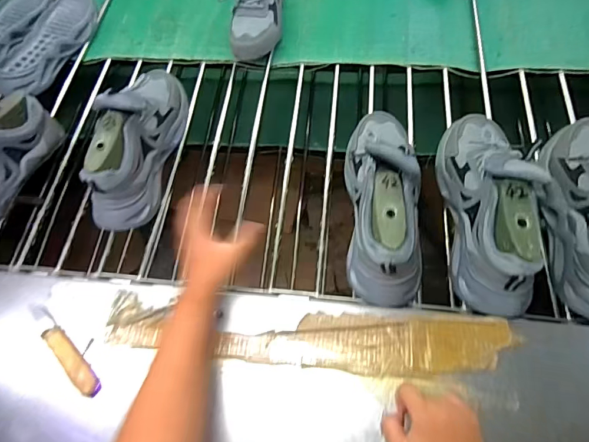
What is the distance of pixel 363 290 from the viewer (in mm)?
591

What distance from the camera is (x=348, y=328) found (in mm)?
566

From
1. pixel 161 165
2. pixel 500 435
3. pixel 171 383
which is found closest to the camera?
pixel 171 383

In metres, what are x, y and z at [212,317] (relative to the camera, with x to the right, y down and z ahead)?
(-0.116, 0.133, 0.581)

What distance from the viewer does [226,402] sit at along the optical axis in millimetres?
541

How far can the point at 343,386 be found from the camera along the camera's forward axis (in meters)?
0.543

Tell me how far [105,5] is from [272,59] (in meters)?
0.466

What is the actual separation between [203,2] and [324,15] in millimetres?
293

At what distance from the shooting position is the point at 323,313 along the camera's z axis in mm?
575

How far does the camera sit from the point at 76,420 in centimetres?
55.0

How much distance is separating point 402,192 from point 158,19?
751 millimetres

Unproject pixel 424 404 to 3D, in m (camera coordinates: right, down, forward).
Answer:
(0.146, 0.204, 0.484)

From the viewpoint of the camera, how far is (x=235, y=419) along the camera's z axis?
0.534 meters

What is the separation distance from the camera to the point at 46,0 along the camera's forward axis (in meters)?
0.930

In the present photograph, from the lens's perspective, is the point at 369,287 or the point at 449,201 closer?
the point at 369,287

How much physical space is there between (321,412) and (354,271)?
0.613 ft

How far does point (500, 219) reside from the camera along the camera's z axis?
520mm

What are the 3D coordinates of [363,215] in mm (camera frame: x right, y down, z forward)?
(91, -10, 549)

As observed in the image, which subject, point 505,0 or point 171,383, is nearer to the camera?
point 171,383

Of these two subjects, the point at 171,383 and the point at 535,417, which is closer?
the point at 171,383

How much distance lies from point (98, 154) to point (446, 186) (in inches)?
21.30

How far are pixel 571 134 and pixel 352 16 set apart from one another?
0.500m

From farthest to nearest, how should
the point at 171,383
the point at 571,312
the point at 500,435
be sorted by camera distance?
the point at 571,312 → the point at 500,435 → the point at 171,383
